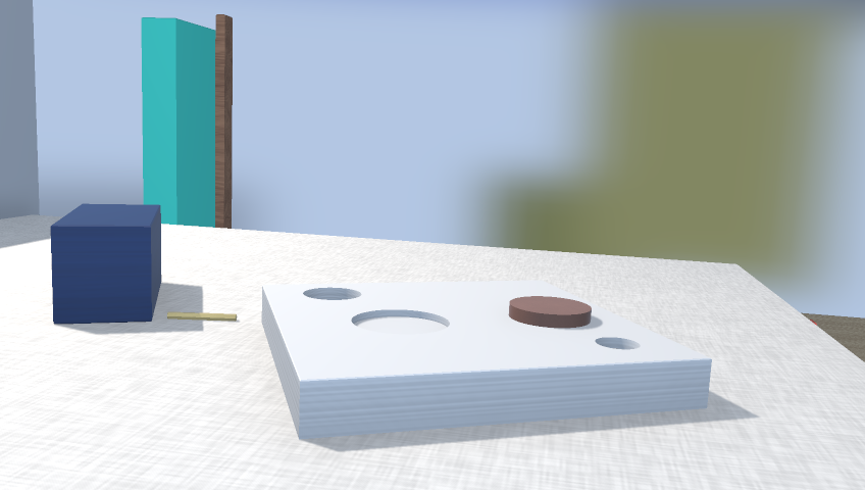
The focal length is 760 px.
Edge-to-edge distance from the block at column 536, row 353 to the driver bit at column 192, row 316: 16 millimeters
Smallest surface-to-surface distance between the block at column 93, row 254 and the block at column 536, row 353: 65 millimeters
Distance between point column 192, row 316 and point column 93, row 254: 68 millimeters
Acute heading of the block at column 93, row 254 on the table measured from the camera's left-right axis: 73°
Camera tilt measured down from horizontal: 8°
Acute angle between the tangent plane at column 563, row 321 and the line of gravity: 0°
